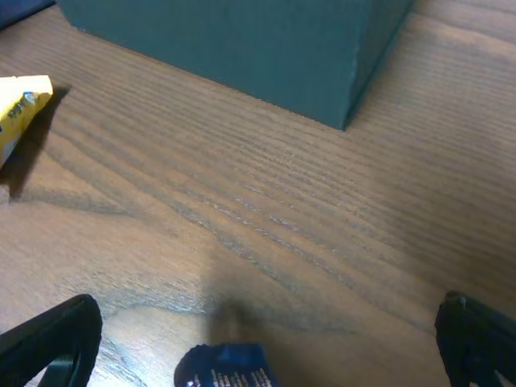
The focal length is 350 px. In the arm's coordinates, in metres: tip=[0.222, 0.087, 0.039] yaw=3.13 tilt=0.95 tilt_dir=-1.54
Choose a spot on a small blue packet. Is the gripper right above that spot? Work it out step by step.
Small blue packet: at (227, 364)
Where the gripper would land: (274, 342)
Gap right in the image ≈ -0.015 m
Gap up in the image ≈ -0.009 m
Image right, in the arm's axes = (cos(yaw), sin(yaw)) = (cos(3.13), sin(3.13)) = (-1.000, 0.012)
Image up, in the arm's axes = (-sin(yaw), cos(yaw)) = (-0.012, -1.000)
Move = gap right × image right + gap up × image up = -0.015 × (-1.000, 0.012) + (-0.009) × (-0.012, -1.000) = (0.015, 0.009) m
Target = tip + move = (0.222, 0.087) + (0.015, 0.009) = (0.237, 0.096) m
Distance to move = √(0.015² + 0.009²) = 0.017 m
Lined up (within 0.02 m)? 0.017 < 0.02, so yes
